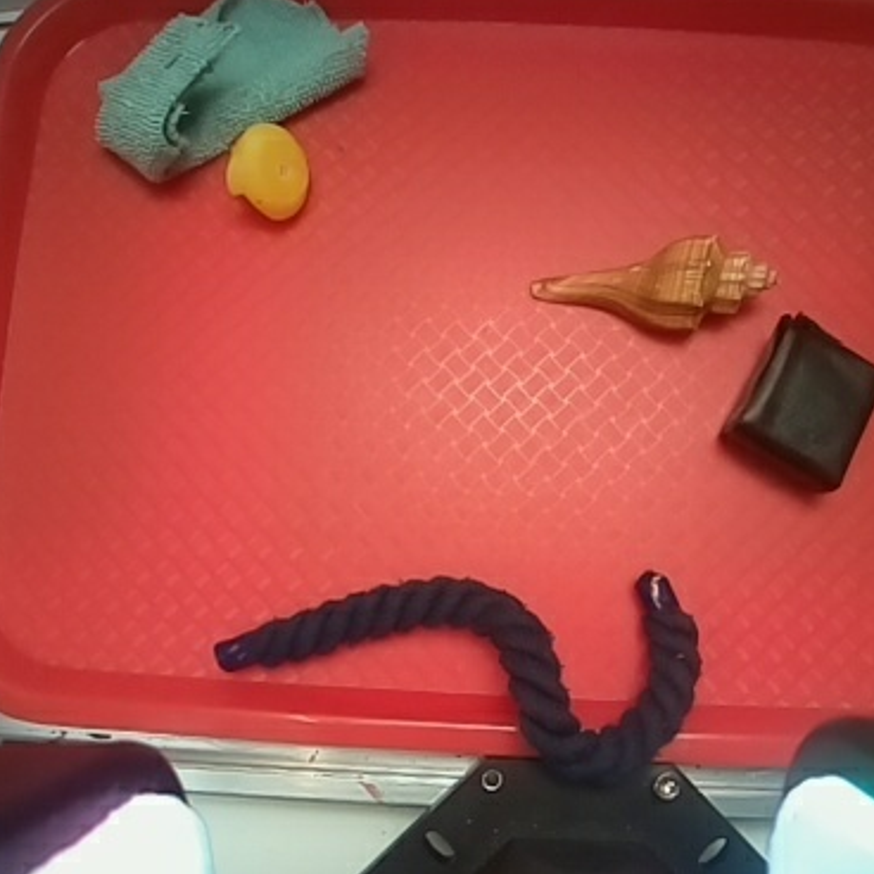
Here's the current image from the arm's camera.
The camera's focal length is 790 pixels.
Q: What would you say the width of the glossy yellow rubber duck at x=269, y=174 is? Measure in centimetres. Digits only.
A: 3.1
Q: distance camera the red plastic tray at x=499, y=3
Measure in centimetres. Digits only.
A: 30.5
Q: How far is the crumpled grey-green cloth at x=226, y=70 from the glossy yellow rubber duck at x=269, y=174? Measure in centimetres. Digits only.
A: 5.8
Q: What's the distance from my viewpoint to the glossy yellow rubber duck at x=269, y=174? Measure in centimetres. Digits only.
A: 28.4
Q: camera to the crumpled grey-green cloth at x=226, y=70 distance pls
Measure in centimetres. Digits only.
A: 30.1
